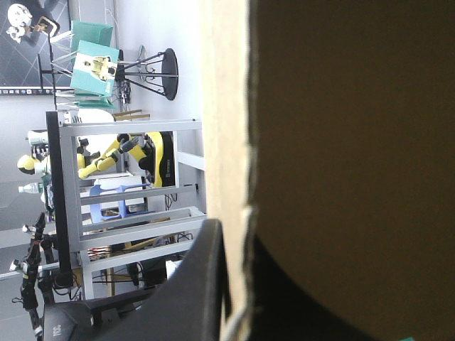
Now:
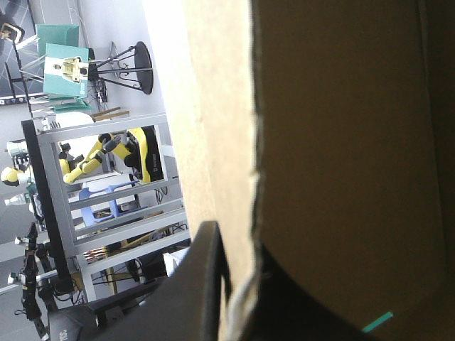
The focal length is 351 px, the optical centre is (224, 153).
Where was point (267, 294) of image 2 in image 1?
on the gripper
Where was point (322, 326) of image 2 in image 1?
on the gripper
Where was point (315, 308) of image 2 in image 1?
on the gripper
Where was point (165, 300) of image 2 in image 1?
on the gripper
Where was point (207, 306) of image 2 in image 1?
on the gripper
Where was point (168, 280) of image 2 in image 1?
on the gripper
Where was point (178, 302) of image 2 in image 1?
on the gripper
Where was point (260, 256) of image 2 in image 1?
on the gripper
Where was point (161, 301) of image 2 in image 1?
on the gripper
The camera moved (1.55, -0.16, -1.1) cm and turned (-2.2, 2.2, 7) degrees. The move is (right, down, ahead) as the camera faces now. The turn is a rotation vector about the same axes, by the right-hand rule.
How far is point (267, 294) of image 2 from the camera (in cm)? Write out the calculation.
Match in image 1: it moves with the camera, so can't triangulate
Depth ~ 7.4 cm
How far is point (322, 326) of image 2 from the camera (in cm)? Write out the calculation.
Match in image 1: it moves with the camera, so can't triangulate
Depth ~ 6.1 cm
